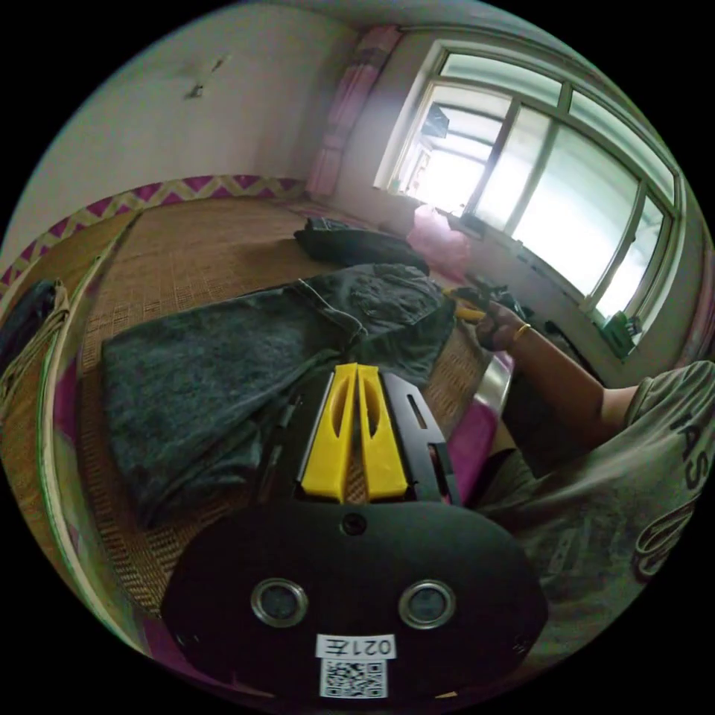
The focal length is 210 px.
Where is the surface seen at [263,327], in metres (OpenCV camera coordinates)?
(-0.154, -0.058, 0.315)

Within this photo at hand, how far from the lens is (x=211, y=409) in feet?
0.66

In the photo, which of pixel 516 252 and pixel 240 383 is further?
pixel 516 252

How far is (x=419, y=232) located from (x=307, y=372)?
122.0 cm

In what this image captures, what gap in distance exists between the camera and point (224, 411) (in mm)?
205

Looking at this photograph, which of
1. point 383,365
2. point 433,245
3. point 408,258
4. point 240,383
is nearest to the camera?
point 240,383

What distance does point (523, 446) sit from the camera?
1.08 meters

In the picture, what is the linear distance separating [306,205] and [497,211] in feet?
5.27

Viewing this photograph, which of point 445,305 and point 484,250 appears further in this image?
point 484,250

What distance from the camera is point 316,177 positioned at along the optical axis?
1.55 meters

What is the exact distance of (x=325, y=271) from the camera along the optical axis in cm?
63.2

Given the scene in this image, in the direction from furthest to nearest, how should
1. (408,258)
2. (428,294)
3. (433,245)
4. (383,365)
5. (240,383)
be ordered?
(433,245), (408,258), (428,294), (383,365), (240,383)

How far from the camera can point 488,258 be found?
4.408ft

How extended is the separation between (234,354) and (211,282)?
332 millimetres

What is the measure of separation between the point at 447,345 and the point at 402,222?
1561 millimetres

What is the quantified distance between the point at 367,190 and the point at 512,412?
2.15 meters

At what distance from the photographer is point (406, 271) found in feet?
1.92

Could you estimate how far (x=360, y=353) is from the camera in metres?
0.34

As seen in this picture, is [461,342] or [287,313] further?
[461,342]

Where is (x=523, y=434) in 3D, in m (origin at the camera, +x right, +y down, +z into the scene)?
(1.076, 0.464, 1.092)

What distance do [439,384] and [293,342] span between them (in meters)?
0.27

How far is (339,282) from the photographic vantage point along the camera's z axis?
1.567ft

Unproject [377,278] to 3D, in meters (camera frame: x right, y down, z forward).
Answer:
(0.048, -0.228, 0.539)
